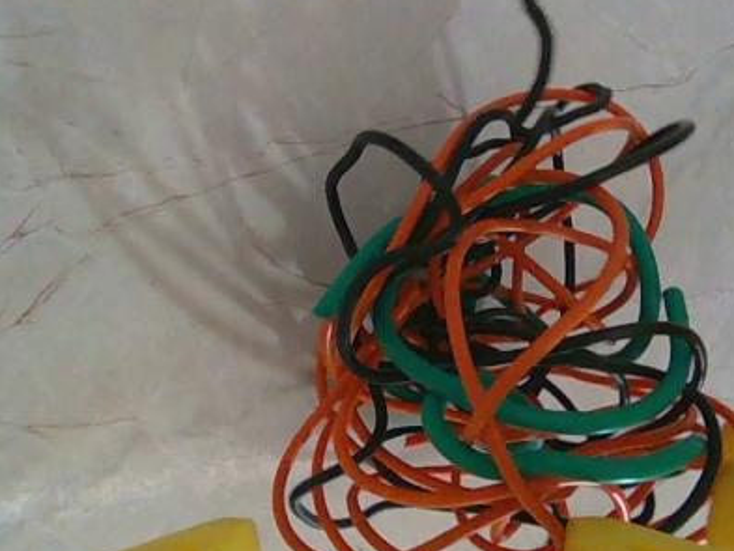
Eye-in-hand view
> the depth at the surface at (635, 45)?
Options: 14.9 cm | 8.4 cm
14.9 cm
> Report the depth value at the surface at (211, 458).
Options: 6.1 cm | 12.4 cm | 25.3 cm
12.4 cm
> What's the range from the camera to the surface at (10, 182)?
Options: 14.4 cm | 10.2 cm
10.2 cm
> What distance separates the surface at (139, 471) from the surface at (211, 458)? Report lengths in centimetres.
1.2 cm
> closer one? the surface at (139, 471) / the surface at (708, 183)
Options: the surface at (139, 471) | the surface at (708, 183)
the surface at (139, 471)
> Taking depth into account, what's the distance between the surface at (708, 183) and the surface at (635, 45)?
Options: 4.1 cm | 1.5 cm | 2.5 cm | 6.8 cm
4.1 cm
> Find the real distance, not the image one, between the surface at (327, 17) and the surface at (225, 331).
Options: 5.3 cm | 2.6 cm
5.3 cm
